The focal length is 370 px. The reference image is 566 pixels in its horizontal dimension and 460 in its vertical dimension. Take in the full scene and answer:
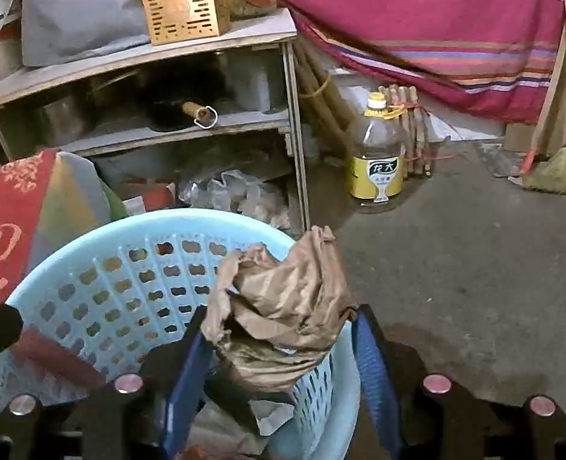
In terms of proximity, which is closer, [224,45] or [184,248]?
[184,248]

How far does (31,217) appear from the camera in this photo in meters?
0.338

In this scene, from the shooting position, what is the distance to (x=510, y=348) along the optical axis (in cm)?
68.3

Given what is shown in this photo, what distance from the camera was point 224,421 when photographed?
313mm

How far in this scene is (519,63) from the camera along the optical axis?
978 millimetres

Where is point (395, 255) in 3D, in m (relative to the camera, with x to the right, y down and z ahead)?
(0.290, 0.067, 0.930)

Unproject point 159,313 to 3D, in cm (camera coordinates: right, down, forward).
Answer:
(-11.6, 7.9, 33.1)

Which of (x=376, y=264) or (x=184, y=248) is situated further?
(x=376, y=264)

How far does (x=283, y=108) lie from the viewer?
76.9 centimetres

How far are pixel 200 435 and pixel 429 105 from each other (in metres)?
1.210

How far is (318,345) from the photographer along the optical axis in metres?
0.112

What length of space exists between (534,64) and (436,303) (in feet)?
3.063

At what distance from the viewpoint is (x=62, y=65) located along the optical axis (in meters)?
0.732

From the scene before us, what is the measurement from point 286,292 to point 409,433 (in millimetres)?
54

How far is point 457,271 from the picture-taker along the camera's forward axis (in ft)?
2.837

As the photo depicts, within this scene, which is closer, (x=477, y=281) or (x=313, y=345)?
(x=313, y=345)

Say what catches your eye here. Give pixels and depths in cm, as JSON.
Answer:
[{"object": "crumpled brown paper bag", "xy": [286, 309], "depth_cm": 10.5}, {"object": "oil bottle", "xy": [376, 159], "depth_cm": 94.5}]
